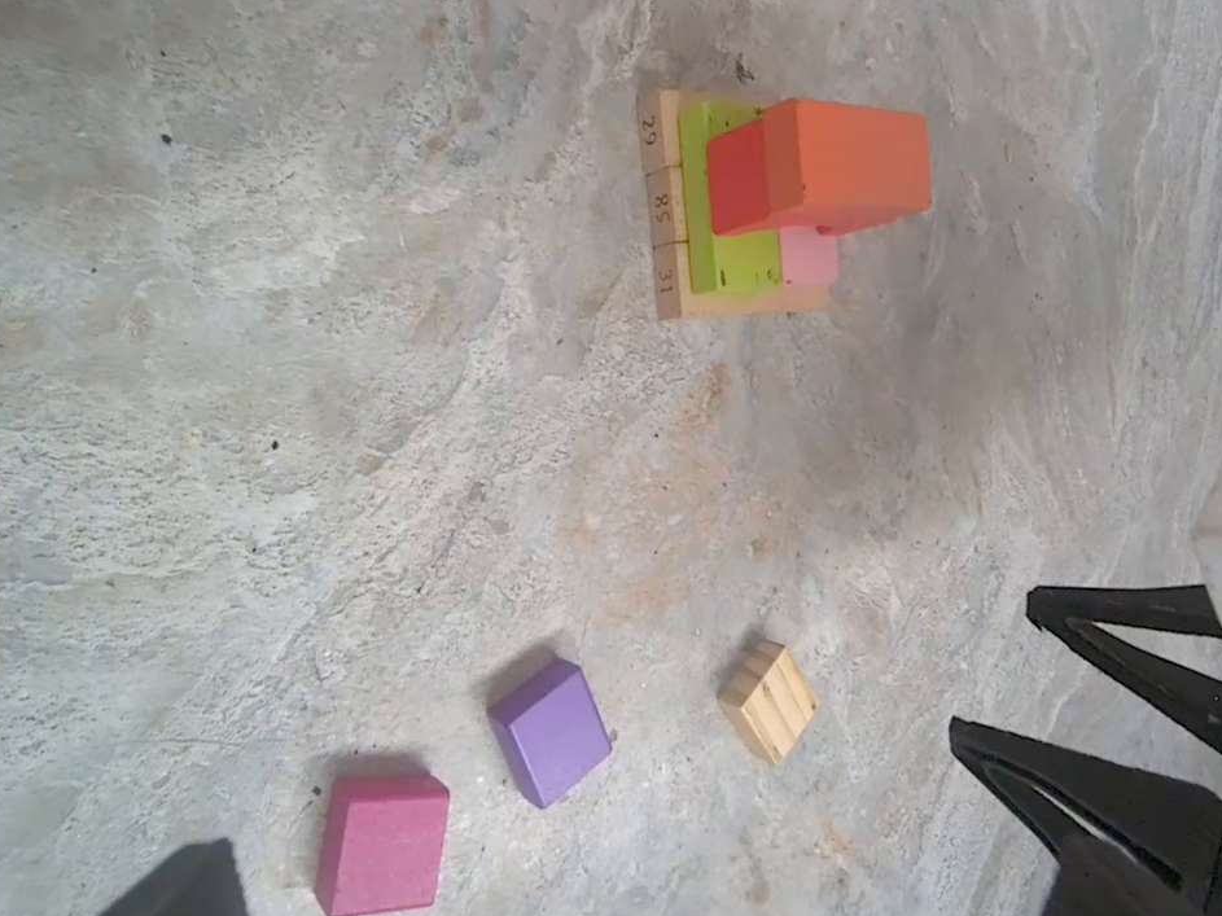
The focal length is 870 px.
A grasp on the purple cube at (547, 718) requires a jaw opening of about 31 millimeters.
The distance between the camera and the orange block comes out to 268 millimeters.
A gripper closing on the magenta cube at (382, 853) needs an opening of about 32 millimeters.
